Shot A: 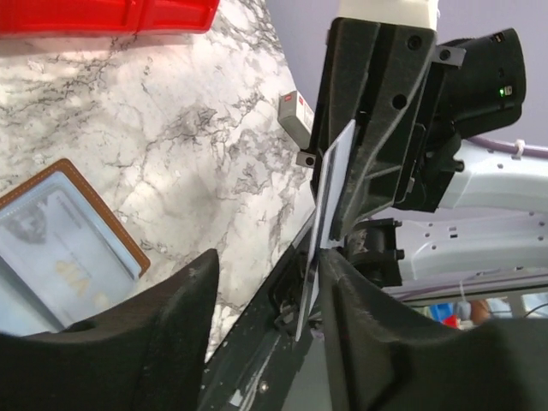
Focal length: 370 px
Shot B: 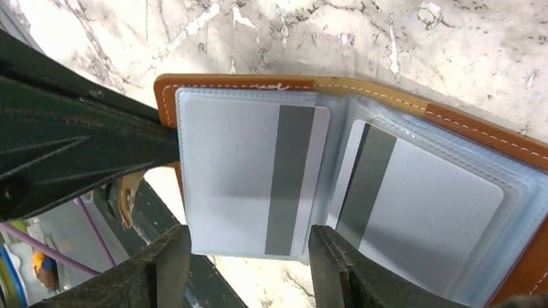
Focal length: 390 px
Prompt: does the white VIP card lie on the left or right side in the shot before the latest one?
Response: Left

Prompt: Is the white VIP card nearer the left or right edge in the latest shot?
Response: Right

